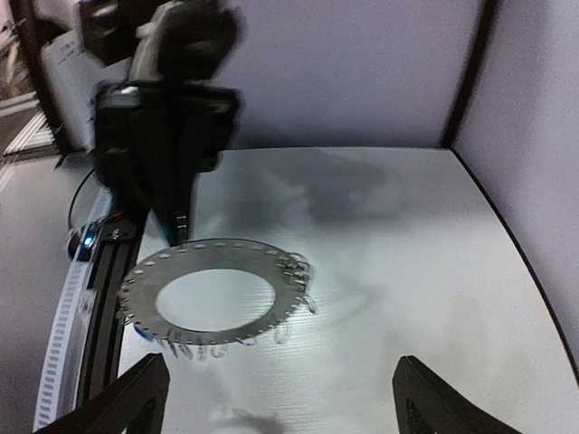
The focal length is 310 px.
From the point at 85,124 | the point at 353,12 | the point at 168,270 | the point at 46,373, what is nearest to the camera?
the point at 168,270

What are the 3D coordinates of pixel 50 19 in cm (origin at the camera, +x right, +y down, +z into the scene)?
(-30.1, -25.8, 26.6)

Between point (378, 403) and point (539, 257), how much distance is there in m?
0.444

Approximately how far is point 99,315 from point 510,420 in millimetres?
614

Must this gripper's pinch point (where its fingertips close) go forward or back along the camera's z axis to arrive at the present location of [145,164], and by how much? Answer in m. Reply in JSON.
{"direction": "forward", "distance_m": 0.068}

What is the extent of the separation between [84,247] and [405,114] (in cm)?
75.9

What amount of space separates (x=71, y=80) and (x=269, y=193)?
398 mm

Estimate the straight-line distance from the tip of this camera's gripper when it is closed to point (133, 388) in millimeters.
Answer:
48

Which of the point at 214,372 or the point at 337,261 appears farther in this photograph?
the point at 337,261

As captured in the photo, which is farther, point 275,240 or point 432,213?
point 432,213

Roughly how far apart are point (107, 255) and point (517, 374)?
68.1 centimetres

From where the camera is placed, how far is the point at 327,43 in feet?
1.846

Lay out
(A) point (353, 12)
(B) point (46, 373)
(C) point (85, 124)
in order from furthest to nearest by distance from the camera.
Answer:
(A) point (353, 12) → (C) point (85, 124) → (B) point (46, 373)

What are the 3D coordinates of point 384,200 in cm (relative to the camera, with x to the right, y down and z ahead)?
(19.8, -3.4, 57.2)

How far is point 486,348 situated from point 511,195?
365 mm

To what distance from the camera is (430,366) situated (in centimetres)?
35.3

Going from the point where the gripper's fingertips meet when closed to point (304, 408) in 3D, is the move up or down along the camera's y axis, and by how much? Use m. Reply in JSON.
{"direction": "down", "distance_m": 0.176}

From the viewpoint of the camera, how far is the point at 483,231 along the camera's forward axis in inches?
20.68

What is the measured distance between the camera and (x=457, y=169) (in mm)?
659

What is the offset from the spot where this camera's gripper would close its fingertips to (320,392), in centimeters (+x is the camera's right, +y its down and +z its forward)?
(4.8, 16.2, 24.3)

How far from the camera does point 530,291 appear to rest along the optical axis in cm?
42.7

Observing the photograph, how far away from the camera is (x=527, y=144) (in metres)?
0.486

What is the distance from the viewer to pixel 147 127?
158mm

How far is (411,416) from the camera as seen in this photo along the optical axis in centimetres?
7.9

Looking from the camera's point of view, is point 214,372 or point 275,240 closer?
point 214,372

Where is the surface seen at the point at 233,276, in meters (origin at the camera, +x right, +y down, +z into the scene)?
(-0.071, 0.087, 0.452)

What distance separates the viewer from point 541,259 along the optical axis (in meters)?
0.459
